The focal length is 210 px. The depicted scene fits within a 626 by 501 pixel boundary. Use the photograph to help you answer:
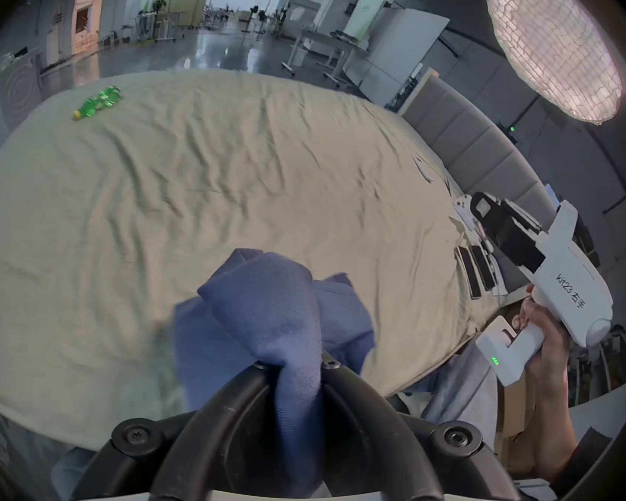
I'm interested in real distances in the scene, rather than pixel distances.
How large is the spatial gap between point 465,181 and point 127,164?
1.163 m

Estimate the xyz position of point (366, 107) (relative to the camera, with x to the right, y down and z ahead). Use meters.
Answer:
(0.276, -0.708, 0.887)

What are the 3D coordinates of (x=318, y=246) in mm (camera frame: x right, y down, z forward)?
(9, -7, 346)

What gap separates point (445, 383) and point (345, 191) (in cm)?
46.1

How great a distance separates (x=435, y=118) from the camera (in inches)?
33.70

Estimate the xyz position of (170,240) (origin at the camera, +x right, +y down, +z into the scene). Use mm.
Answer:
(-195, -15, 250)

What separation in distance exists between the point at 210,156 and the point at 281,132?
202mm

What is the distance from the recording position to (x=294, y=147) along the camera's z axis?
0.459 meters

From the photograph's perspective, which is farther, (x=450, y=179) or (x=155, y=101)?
(x=450, y=179)

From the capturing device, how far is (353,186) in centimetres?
46.7

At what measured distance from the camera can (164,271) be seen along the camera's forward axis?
0.229 meters

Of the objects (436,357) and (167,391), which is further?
(436,357)

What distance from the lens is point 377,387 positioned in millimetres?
269

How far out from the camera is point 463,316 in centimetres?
42.4

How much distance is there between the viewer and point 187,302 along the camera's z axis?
22.4 centimetres

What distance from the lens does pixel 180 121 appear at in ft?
1.224

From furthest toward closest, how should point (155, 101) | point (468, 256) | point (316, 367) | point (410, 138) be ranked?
point (410, 138) → point (468, 256) → point (155, 101) → point (316, 367)

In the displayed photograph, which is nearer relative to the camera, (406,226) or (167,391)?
(167,391)

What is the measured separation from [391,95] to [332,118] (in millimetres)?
2447

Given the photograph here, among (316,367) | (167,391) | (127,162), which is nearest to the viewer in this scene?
(316,367)

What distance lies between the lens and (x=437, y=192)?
2.232 ft

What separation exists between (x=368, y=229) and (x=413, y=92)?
1.138 metres

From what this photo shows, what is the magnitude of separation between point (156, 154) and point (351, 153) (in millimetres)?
474
